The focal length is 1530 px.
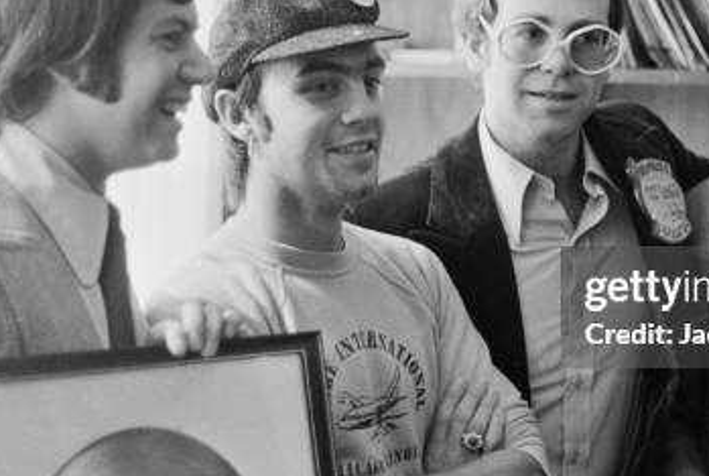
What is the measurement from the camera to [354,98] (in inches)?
59.8

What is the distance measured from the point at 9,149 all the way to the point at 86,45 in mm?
114

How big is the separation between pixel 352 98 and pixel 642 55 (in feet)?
2.69

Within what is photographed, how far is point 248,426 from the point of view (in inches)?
55.9

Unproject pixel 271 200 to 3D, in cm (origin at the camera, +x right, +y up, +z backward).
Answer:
(-8, 4, -152)

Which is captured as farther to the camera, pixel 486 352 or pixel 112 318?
pixel 486 352

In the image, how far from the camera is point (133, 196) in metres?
1.58

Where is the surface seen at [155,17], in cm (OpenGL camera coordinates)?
(-18, 20, -140)

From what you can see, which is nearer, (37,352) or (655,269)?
(37,352)

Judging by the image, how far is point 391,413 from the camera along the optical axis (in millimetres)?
1544

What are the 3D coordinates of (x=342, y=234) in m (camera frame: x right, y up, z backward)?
(-0.01, 0.00, -1.58)

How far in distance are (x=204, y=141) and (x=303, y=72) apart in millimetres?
183

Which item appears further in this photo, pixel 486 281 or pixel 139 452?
pixel 486 281

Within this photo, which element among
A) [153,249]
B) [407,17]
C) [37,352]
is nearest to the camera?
[37,352]

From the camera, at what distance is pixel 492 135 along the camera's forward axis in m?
1.73

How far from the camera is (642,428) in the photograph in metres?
1.74

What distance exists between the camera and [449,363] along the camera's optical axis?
1.61 m

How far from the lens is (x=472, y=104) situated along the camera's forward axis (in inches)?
85.5

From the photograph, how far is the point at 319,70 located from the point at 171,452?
396 mm

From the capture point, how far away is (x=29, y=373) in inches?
51.0

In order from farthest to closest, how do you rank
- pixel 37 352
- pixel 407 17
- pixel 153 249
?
pixel 407 17
pixel 153 249
pixel 37 352

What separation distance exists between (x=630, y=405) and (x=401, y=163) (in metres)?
0.58

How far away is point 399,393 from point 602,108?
497mm
